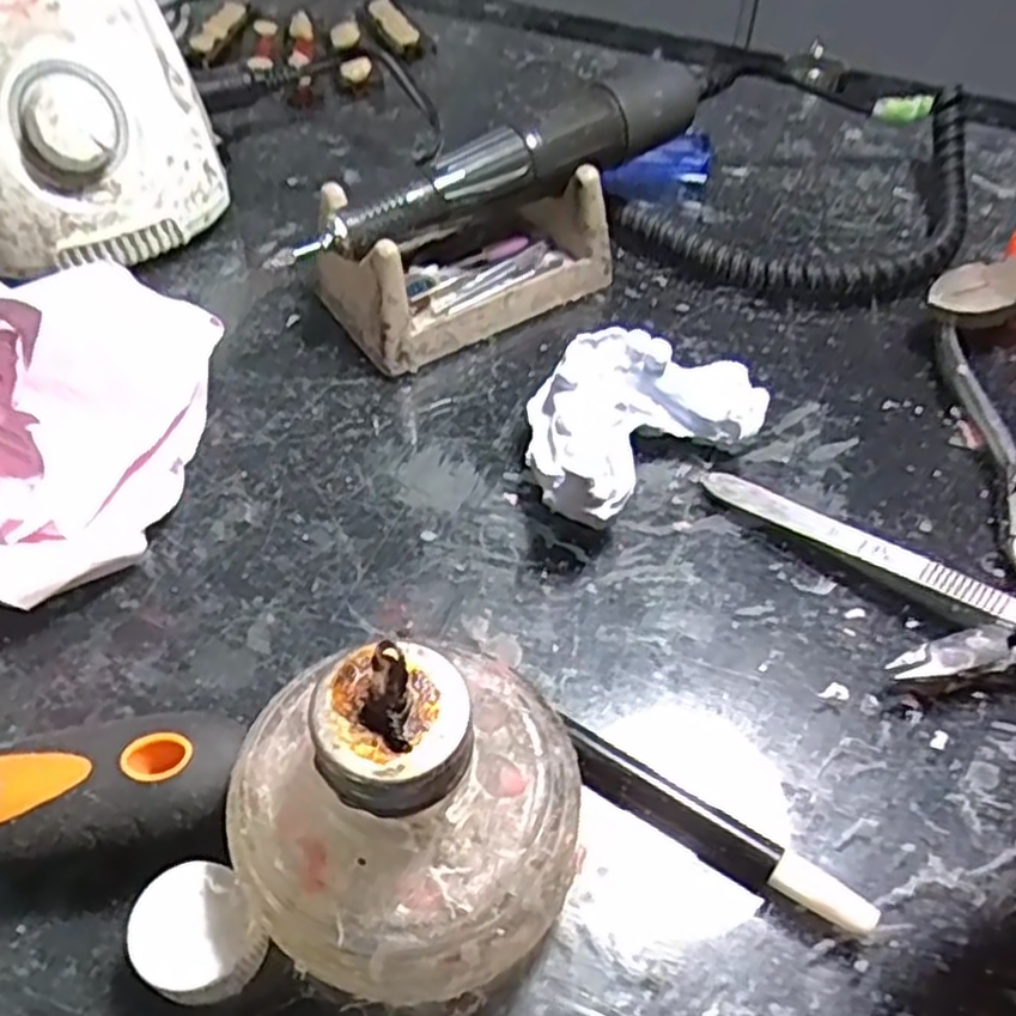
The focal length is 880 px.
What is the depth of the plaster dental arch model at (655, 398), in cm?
27.5
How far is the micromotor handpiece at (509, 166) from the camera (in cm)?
30.2
